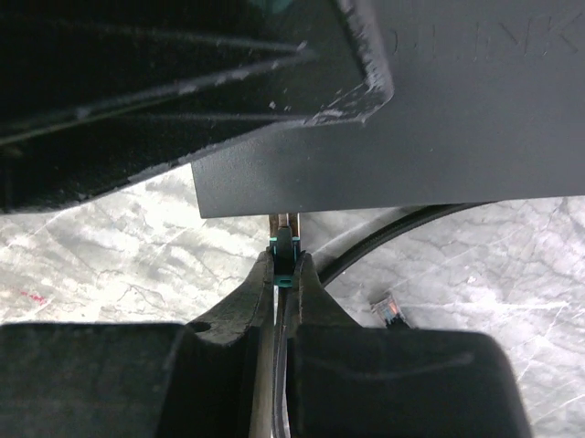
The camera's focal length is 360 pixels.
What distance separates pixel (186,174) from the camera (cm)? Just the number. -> 14.5
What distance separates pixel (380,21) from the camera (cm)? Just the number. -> 10.0
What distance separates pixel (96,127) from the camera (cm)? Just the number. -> 6.0
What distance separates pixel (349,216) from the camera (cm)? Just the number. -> 14.9
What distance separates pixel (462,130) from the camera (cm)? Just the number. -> 11.0
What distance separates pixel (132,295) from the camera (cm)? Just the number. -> 16.6
